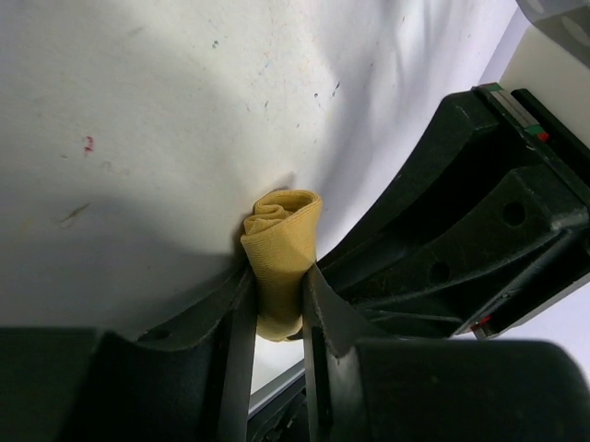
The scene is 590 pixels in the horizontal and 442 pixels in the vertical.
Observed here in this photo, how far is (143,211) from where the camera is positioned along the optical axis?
8.6 cm

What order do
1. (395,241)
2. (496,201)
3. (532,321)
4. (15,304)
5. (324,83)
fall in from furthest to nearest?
(532,321) > (395,241) > (324,83) > (496,201) > (15,304)

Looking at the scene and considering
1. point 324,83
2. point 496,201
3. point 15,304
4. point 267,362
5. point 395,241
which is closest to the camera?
point 267,362

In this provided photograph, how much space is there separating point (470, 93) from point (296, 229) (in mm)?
78

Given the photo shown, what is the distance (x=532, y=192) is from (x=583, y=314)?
1.801 ft

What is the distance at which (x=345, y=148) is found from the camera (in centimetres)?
18.5

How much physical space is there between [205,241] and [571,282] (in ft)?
0.384

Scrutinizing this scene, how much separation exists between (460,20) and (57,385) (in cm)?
32.5

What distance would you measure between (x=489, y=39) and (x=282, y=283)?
48.0 cm

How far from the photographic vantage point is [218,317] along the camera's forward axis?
0.282ft

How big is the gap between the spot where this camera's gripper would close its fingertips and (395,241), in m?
0.052

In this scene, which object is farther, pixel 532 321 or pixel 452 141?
pixel 532 321

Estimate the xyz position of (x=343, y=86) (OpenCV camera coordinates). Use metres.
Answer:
(0.021, -0.057, 0.148)

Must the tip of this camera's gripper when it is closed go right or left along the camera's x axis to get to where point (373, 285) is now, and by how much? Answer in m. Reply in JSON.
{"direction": "right", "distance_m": 0.038}

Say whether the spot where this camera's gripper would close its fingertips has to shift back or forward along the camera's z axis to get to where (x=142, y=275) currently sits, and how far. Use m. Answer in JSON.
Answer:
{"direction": "back", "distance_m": 0.053}

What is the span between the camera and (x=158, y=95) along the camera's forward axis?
0.245 ft

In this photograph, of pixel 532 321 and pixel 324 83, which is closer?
pixel 324 83

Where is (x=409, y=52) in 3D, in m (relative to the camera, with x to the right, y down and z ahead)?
(0.065, -0.096, 0.201)

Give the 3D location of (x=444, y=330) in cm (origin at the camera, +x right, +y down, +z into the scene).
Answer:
(6.5, 4.6, 15.4)

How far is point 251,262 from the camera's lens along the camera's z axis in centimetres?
13.0

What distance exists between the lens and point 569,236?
9.8 cm

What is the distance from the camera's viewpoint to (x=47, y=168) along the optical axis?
6.2 centimetres

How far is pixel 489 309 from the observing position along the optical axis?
0.470 ft

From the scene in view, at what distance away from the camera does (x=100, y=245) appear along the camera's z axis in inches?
3.12

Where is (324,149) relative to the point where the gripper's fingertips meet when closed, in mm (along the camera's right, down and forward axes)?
(20, -51, 13)

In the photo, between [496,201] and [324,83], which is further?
[324,83]

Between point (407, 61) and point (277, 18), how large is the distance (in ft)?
0.442
